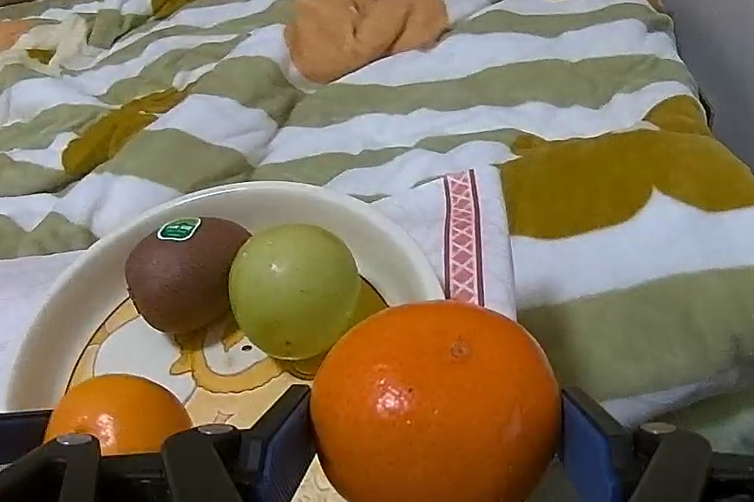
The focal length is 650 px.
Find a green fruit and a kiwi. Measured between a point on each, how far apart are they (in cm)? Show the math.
Green fruit: pixel (294, 280), depth ≈ 24.6 cm
Kiwi: pixel (173, 269), depth ≈ 26.7 cm
Offset in the image plane ≈ 5.9 cm
Depth offset = 26.7 - 24.6 = 2.1 cm
Total distance = √(offset in the image plane² + depth offset²) = √(5.9² + 2.1²) = 6.3 cm
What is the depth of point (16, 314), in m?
0.313
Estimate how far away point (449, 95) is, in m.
0.725
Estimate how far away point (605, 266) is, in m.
0.424
